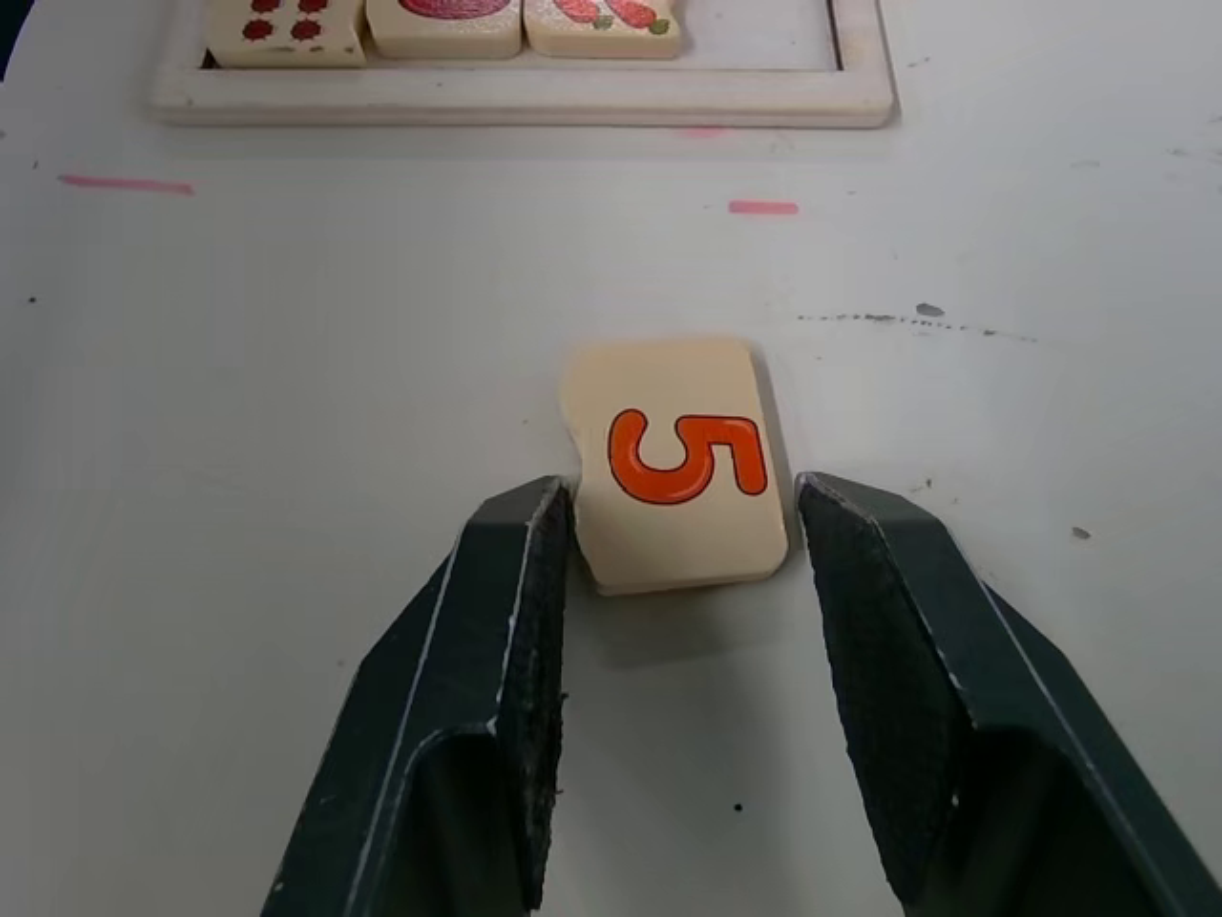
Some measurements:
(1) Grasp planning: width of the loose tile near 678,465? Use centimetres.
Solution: About 2.6 cm.
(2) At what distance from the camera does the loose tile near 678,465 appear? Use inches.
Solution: About 4.0 in.
